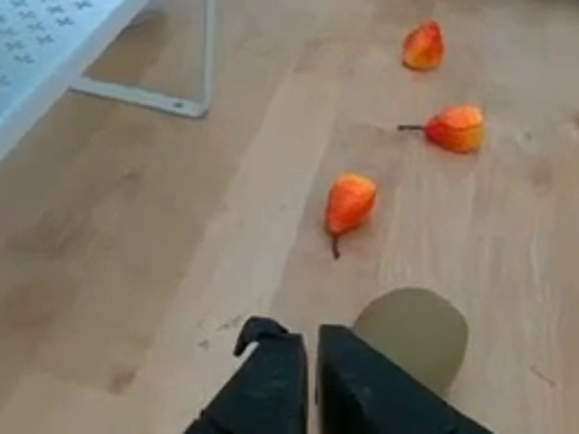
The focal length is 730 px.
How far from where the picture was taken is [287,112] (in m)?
0.49

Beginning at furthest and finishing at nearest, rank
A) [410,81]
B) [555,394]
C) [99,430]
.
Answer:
[410,81]
[555,394]
[99,430]

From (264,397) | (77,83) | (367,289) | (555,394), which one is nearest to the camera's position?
(264,397)

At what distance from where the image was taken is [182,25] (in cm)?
57.0

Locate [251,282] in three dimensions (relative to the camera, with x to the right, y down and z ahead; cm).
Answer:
(-2.0, 3.4, 37.0)

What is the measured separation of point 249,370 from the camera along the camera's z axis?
0.288ft

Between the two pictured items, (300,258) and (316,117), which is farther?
(316,117)

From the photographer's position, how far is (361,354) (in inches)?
3.72

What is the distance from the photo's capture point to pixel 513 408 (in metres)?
0.33

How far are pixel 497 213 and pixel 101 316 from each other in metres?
0.24

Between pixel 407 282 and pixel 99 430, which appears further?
pixel 407 282

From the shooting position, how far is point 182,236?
15.38 inches

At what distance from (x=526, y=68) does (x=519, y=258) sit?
0.742 ft

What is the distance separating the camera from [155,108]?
0.48m

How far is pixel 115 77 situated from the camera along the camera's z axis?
50.3 cm

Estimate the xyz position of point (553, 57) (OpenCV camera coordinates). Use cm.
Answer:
(21.0, -12.8, 59.5)

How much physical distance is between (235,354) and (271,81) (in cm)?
24.9

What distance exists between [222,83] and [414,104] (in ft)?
0.45

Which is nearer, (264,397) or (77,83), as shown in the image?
(264,397)

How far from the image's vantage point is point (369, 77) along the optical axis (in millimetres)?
541

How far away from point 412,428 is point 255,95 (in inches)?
17.59

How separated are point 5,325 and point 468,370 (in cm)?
21.8

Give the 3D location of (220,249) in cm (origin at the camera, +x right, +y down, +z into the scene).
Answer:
(-3.8, 1.7, 38.6)
